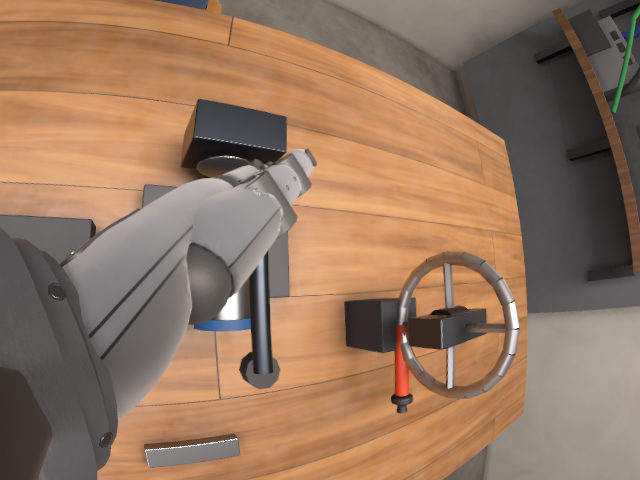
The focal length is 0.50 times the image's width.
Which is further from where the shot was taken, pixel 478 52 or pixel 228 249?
pixel 478 52

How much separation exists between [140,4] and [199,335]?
55.1cm

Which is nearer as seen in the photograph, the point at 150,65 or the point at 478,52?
the point at 150,65

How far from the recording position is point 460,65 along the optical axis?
2.428 metres

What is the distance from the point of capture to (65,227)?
280 millimetres

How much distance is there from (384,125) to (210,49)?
38.0cm

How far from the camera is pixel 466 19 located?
1.848 metres

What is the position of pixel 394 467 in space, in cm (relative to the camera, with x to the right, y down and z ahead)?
(15.1, 46.1, 52.1)

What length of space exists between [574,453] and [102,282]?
2.751 m

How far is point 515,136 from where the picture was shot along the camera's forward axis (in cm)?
180.7

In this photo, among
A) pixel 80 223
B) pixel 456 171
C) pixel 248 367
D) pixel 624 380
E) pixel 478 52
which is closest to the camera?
pixel 248 367

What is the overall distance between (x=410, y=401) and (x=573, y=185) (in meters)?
1.824

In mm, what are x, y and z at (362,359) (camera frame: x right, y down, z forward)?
(73, 204, 517)

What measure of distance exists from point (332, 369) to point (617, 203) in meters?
1.849

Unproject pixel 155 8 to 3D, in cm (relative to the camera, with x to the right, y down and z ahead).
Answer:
(-28.4, -39.9, 39.8)

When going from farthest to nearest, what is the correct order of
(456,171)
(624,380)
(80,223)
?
(624,380), (456,171), (80,223)

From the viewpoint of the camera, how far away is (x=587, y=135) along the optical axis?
136.5 centimetres

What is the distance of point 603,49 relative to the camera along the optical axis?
104.3 centimetres

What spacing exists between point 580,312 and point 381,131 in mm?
2016

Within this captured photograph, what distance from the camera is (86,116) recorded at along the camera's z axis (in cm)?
33.4

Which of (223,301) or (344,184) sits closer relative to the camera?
(223,301)

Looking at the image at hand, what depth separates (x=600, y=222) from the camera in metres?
1.323

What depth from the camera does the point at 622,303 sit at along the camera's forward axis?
117.4 centimetres
